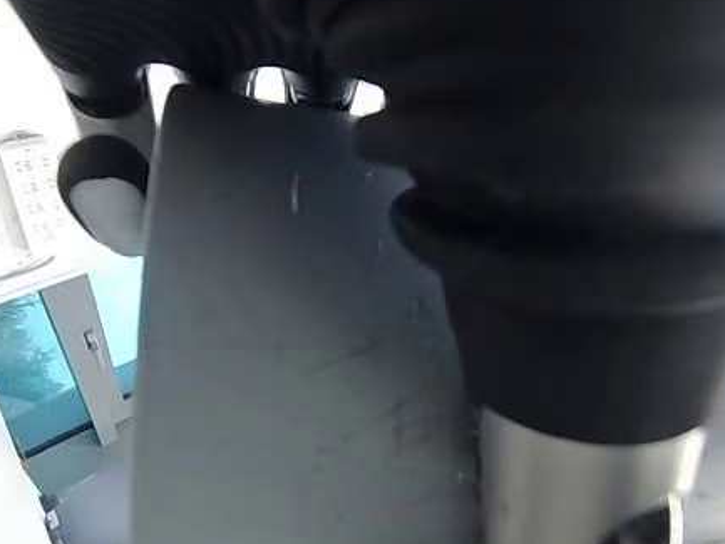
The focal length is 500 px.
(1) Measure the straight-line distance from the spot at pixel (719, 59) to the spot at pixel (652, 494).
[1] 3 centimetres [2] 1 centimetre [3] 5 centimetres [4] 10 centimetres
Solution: 3
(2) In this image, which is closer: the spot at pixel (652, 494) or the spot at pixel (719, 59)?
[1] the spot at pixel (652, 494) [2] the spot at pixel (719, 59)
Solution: 2
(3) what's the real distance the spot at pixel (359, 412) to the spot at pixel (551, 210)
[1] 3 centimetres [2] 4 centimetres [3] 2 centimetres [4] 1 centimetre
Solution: 2
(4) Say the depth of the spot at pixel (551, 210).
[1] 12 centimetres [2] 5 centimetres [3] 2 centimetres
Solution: 2
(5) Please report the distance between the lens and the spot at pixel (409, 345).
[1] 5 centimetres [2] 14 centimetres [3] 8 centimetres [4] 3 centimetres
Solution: 3
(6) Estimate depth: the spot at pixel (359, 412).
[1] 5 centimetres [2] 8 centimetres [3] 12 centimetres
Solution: 2
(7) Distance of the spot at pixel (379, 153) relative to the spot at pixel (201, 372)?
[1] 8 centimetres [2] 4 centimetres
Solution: 2
